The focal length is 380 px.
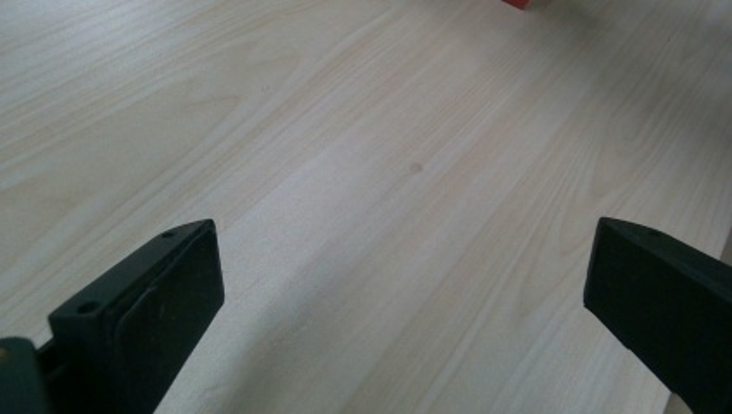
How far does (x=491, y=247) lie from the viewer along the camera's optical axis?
0.174 metres

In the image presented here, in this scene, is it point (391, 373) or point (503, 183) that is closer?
point (391, 373)

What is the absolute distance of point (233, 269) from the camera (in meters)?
0.149

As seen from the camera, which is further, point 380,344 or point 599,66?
point 599,66

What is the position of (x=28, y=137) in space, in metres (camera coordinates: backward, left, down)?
(-0.154, 0.140, -0.029)

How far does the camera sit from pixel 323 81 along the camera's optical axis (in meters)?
0.194

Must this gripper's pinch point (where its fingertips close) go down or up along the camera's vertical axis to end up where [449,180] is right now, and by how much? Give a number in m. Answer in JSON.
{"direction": "up", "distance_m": 0.021}

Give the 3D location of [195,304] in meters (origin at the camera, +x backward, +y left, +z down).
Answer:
(-0.082, 0.037, 0.021)

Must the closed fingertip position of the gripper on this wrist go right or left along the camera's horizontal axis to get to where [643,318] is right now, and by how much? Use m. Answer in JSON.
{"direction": "right", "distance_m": 0.048}

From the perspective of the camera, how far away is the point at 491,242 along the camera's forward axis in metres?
0.175

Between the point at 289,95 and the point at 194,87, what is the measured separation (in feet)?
0.146

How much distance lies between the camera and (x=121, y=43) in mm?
180

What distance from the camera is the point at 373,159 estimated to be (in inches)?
7.12

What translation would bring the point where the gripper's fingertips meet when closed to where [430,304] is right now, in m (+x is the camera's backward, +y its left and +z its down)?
(-0.044, -0.018, 0.034)

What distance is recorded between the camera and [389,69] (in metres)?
0.205

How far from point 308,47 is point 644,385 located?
227mm

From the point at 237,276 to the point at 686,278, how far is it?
13.6 cm

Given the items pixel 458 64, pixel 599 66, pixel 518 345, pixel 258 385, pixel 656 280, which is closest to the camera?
pixel 656 280

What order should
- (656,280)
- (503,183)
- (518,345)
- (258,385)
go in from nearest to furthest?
(656,280), (258,385), (518,345), (503,183)

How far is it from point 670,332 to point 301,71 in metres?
0.180

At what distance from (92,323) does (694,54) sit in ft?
1.199

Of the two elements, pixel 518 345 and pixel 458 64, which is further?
pixel 458 64

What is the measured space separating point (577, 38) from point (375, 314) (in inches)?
8.96

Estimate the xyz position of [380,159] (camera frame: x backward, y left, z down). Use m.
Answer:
(-0.181, -0.007, -0.023)

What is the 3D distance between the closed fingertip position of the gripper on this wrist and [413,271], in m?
0.054

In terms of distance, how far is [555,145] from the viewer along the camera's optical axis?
206 mm

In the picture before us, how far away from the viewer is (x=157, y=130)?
0.166 metres
